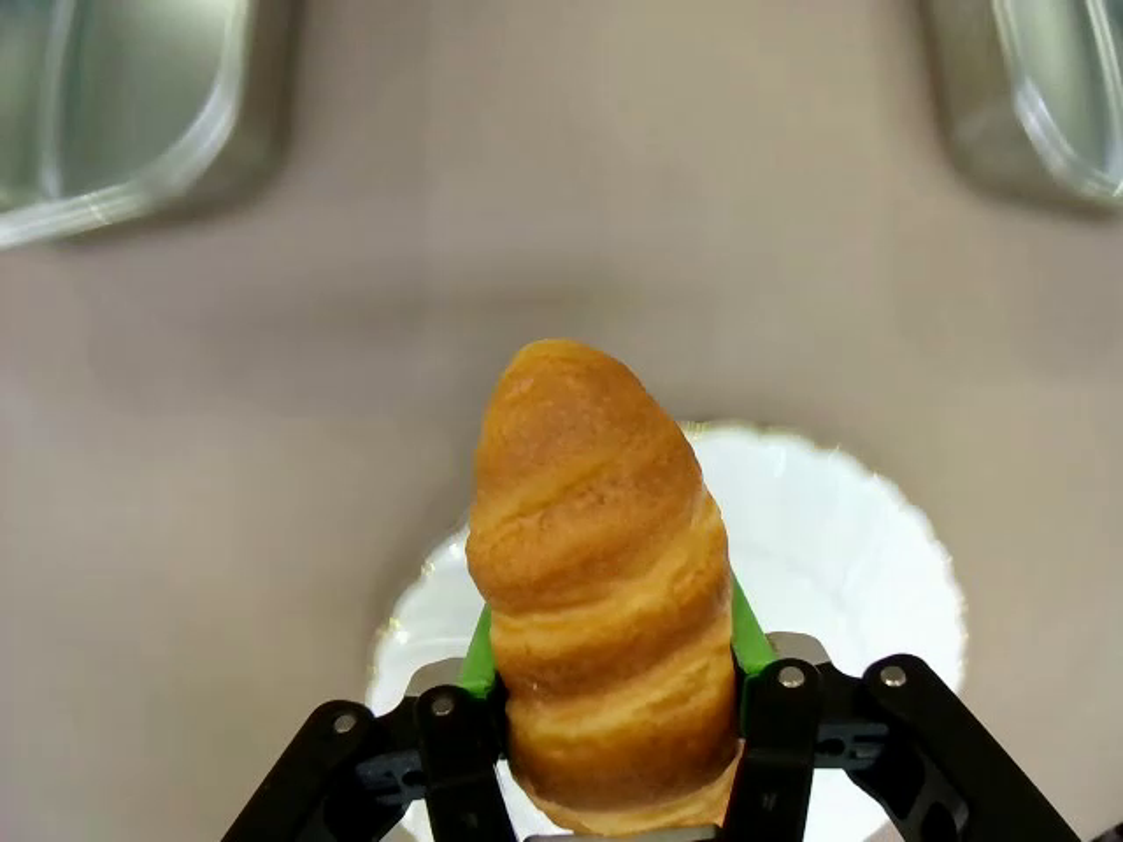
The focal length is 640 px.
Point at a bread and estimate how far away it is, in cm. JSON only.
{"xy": [599, 560], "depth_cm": 10.2}
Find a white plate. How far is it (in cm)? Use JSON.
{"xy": [839, 562], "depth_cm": 19.6}
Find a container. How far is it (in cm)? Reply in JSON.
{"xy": [143, 106], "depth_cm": 16.2}
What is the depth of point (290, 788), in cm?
8.2
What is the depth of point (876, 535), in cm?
19.3
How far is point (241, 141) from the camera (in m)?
0.139
